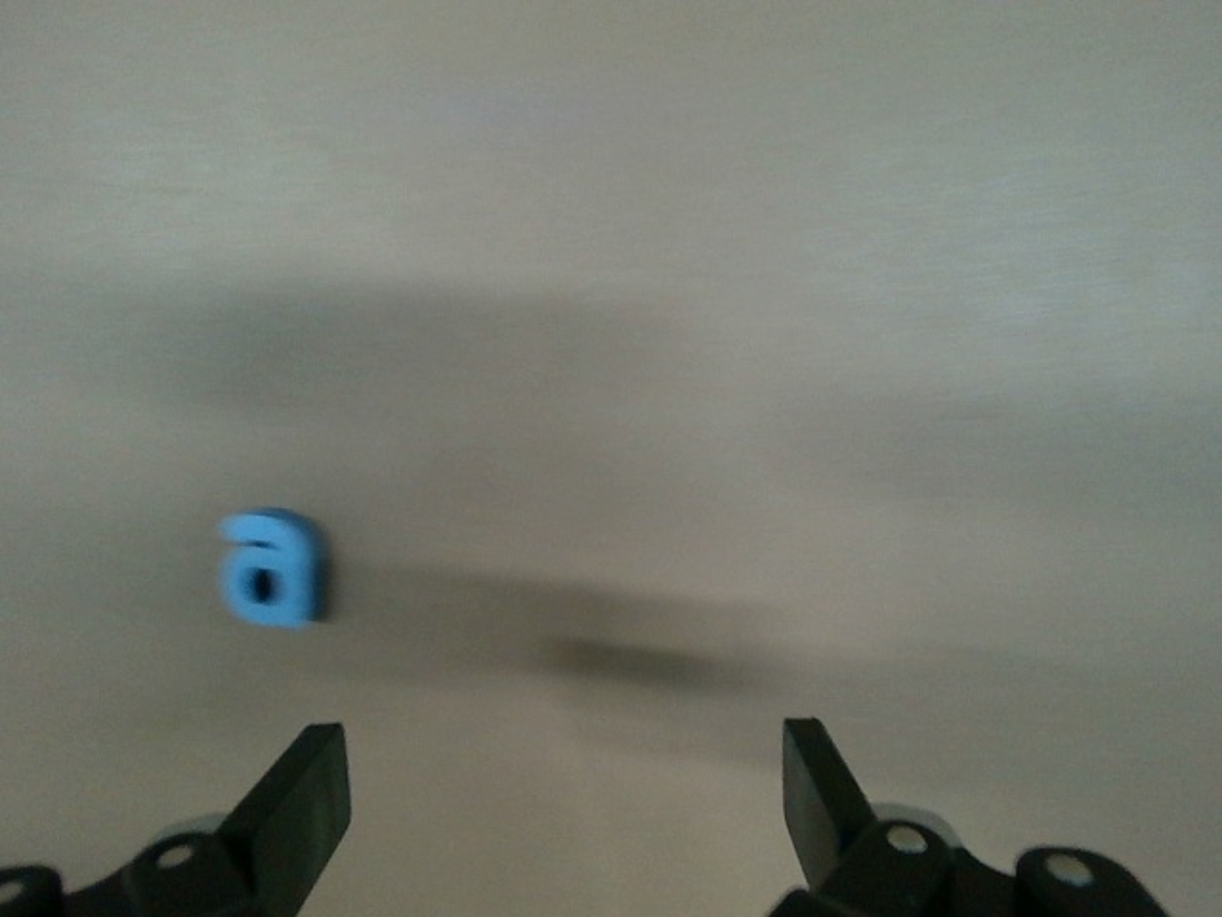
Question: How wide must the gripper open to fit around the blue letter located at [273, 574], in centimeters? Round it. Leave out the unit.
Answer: 3

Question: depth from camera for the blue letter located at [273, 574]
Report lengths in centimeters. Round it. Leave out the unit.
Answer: 21

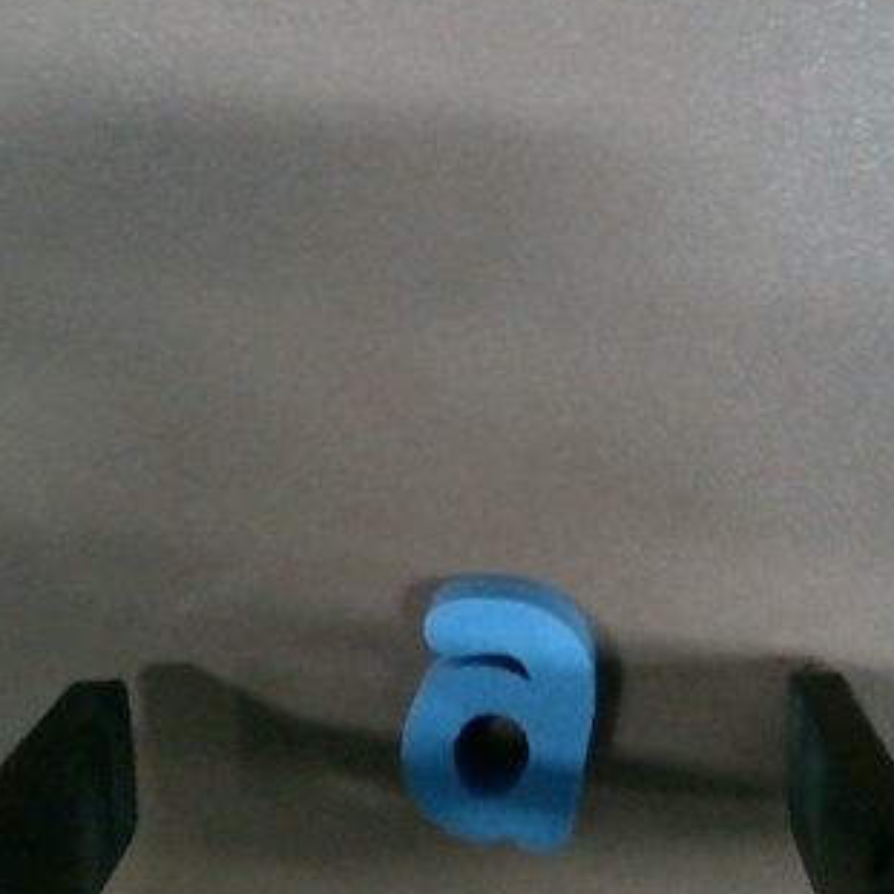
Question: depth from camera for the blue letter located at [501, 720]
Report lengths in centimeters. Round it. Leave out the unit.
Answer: 15

